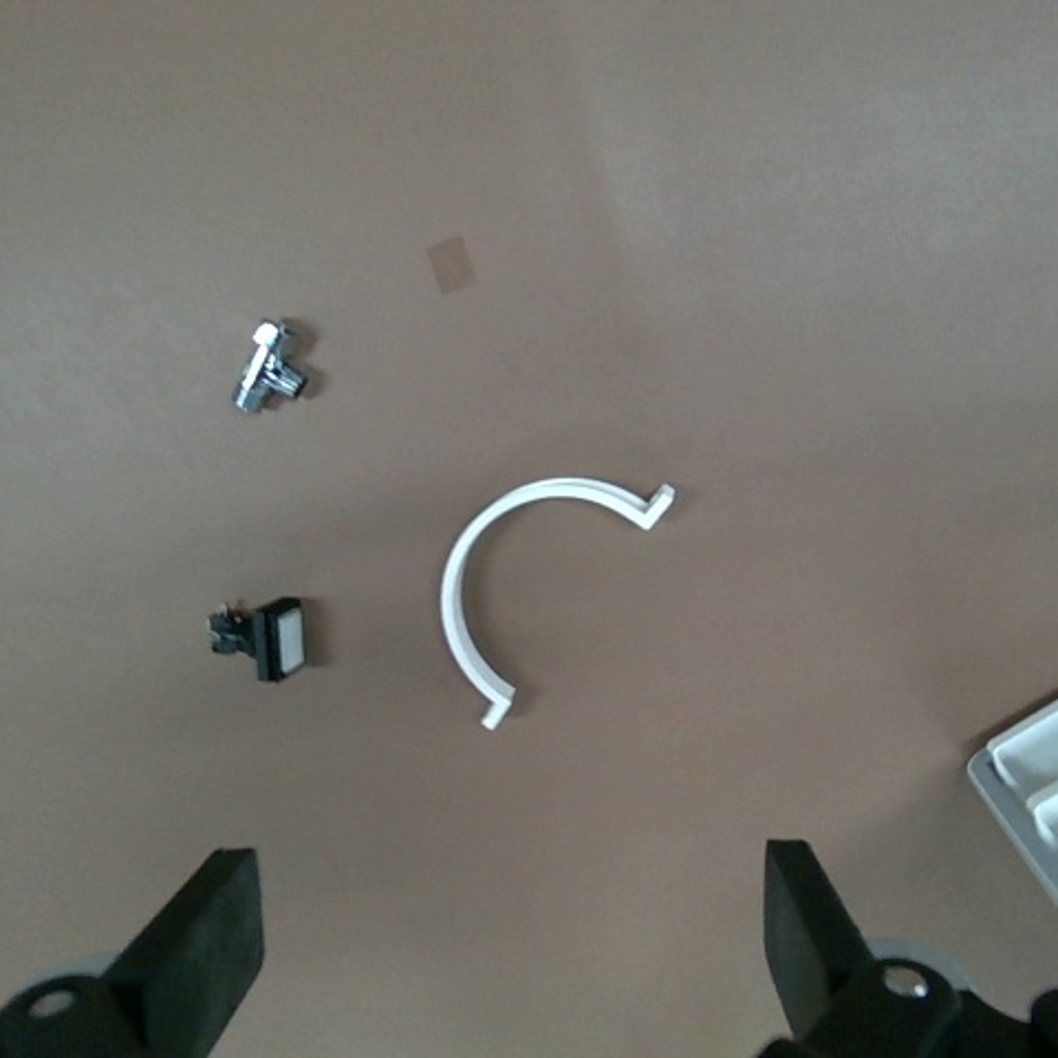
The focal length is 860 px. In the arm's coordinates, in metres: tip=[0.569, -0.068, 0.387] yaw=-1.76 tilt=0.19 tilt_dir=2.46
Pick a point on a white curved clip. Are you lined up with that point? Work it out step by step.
White curved clip: at (620, 501)
Going straight down, the gripper lands at: (608, 484)
Offset right in the picture ~ 0.008 m
Offset up in the picture ~ -0.009 m
Picture right, in the arm's axes = (cos(yaw), sin(yaw)) = (cos(-1.76), sin(-1.76)) = (-0.188, -0.982)
Picture up, in the arm's axes = (-sin(yaw), cos(yaw)) = (0.982, -0.188)
Move = offset right * picture right + offset up * picture up = 0.008 * (-0.188, -0.982) + (-0.009) * (0.982, -0.188) = (-0.010, -0.006) m
Goal = tip + move = (0.569, -0.068) + (-0.010, -0.006) = (0.559, -0.074) m
Distance to move = sqrt((-0.010)**2 + (-0.006)**2) = 0.012 m
Lined up (within 0.02 m)? 0.012 < 0.02, so yes
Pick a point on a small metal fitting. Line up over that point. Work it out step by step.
Small metal fitting: at (267, 373)
Going straight down, the gripper lands at: (608, 484)
Offset right in the picture ~ -0.210 m
Offset up in the picture ~ 0.073 m
Picture right, in the arm's axes = (cos(yaw), sin(yaw)) = (cos(-1.76), sin(-1.76)) = (-0.188, -0.982)
Picture up, in the arm's axes = (-sin(yaw), cos(yaw)) = (0.982, -0.188)
Move = offset right * picture right + offset up * picture up = -0.210 * (-0.188, -0.982) + 0.073 * (0.982, -0.188) = (0.111, 0.192) m
Goal = tip + move = (0.569, -0.068) + (0.111, 0.192) = (0.680, 0.124) m
Distance to move = sqrt(0.111**2 + 0.192**2) = 0.222 m
Lined up before the move (within 0.02 m)? 0.222 >= 0.02, so no
